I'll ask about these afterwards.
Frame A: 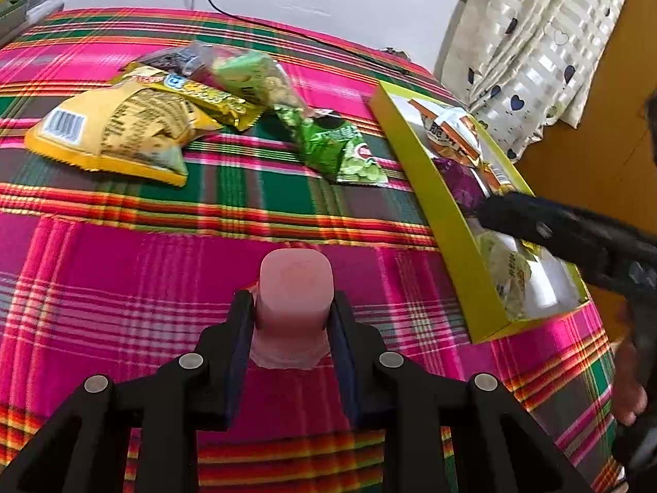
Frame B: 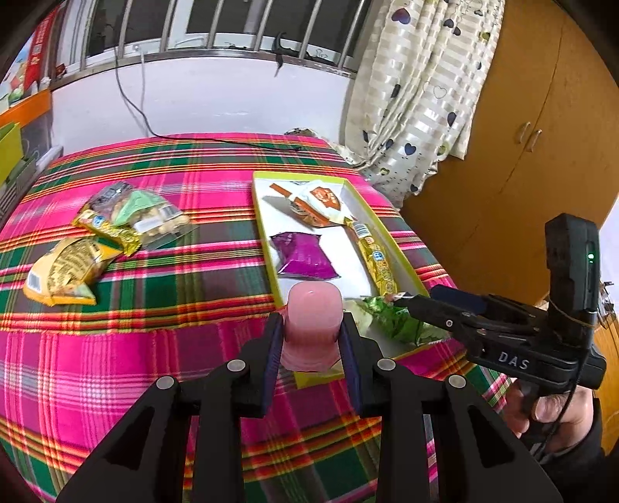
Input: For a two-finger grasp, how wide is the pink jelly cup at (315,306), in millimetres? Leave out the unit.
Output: 25
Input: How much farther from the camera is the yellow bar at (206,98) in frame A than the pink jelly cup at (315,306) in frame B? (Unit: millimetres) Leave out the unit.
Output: 125
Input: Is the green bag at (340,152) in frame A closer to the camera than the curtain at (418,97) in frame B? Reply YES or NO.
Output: YES.
